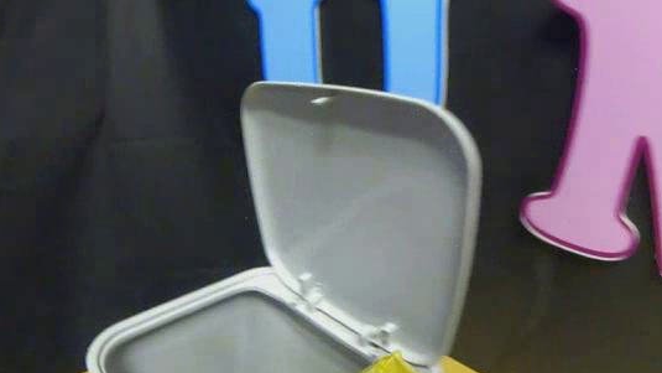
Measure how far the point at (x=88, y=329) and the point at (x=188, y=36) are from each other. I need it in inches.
39.8 inches

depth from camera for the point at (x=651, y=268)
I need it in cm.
25.9 centimetres

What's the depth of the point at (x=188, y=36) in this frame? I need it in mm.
559 millimetres

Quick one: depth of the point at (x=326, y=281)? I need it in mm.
283 millimetres

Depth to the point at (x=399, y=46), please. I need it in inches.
15.0 inches

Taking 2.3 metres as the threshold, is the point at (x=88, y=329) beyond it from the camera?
No

